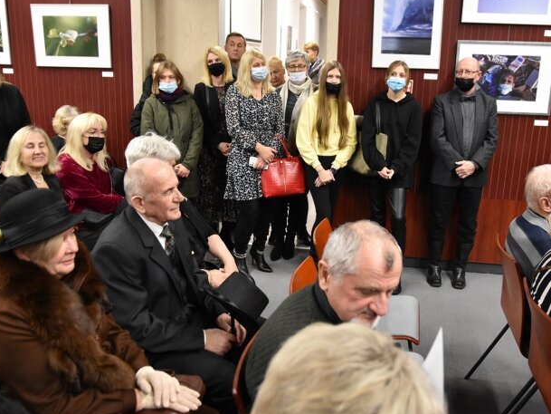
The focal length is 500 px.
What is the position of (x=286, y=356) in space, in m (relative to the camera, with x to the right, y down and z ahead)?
(0.02, 0.24, 0.80)

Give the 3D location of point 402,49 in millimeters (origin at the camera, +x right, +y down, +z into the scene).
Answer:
(1112, -1383, 4322)

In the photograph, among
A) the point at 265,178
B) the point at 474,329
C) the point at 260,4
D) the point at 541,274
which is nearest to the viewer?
the point at 541,274

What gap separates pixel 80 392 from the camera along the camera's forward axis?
1579mm

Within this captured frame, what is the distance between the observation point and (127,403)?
1617 millimetres

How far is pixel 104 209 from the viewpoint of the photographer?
3572mm

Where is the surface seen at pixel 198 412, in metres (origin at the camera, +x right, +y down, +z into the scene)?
(-0.28, 0.75, 1.86)

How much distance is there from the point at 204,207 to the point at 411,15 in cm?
250

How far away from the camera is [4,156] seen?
13.8 feet

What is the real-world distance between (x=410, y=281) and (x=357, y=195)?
0.94m

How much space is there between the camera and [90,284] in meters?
1.79

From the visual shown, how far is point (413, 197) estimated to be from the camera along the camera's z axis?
4.63m

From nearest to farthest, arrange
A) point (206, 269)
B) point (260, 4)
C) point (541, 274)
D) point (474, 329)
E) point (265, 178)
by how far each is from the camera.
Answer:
1. point (541, 274)
2. point (206, 269)
3. point (474, 329)
4. point (265, 178)
5. point (260, 4)

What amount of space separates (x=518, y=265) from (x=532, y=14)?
2793mm

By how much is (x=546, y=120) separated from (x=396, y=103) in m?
1.36

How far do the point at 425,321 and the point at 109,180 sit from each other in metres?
2.54

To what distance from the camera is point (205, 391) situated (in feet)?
6.56

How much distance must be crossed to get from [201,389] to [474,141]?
328 cm

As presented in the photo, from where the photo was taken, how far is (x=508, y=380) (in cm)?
293

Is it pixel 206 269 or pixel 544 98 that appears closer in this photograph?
pixel 206 269

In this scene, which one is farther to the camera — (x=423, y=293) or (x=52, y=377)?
(x=423, y=293)

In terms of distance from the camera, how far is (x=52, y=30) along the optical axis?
16.5 ft

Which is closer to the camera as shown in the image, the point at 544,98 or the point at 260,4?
the point at 544,98
